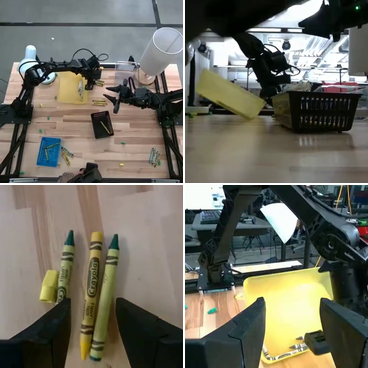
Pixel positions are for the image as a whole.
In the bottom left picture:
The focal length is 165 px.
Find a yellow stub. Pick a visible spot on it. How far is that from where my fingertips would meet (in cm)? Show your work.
Where the fingertips would meet: pixel (95, 306), depth ≈ 11.0 cm
Yellow stub: pixel (48, 284), depth ≈ 12.1 cm
Forward = object depth − fingertip depth = 12.1 − 11.0 = 1.1 cm
Right of the fingertips ≈ -3.3 cm
Down from the fingertips ≈ -1.4 cm
Straight-line distance = √(forward² + right² + down²) = √(1.1² + (-3.3)² + (-1.4)²) = 3.7 cm
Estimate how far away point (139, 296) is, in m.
0.120
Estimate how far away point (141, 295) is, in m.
0.120
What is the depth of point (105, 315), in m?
0.114
